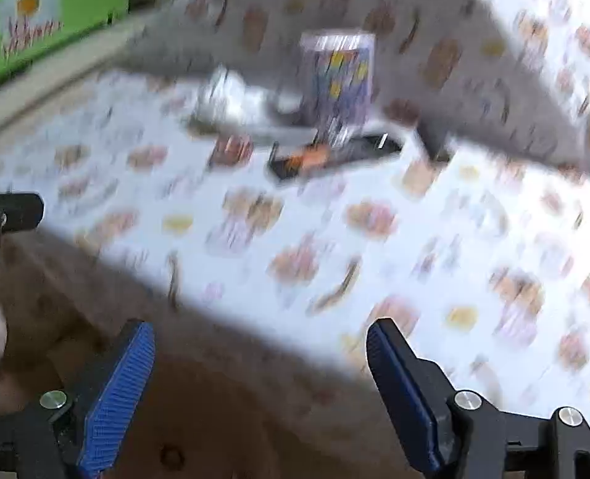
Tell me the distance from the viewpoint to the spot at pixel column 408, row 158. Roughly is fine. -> Maybe 27 centimeters.
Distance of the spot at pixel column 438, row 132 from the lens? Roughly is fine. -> Estimated at 28 centimeters.
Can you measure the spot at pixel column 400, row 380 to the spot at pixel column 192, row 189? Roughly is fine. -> 19 centimeters or so.
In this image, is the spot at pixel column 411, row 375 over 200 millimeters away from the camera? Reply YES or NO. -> NO.
